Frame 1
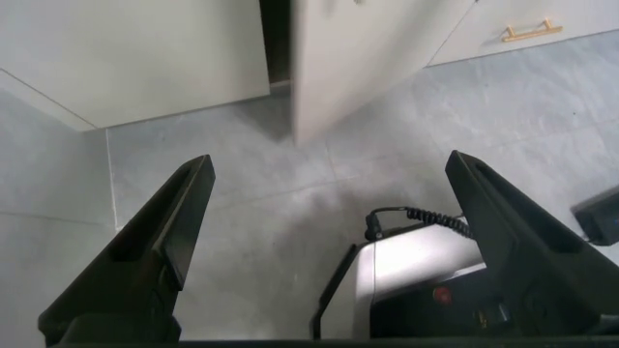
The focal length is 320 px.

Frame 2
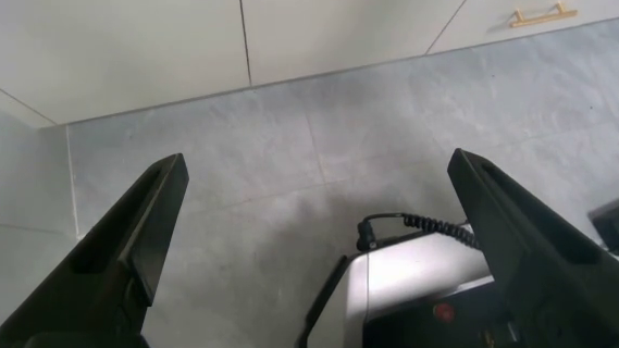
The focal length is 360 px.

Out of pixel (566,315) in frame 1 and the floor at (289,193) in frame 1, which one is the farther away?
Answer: The floor at (289,193) in frame 1
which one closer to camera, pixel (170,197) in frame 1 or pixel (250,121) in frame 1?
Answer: Pixel (170,197) in frame 1
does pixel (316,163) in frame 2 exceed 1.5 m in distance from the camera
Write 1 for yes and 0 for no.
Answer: 0
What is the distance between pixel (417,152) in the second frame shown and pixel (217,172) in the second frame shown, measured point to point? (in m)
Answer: Approx. 0.450 m
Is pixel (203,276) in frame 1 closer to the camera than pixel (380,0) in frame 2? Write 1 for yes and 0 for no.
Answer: 0
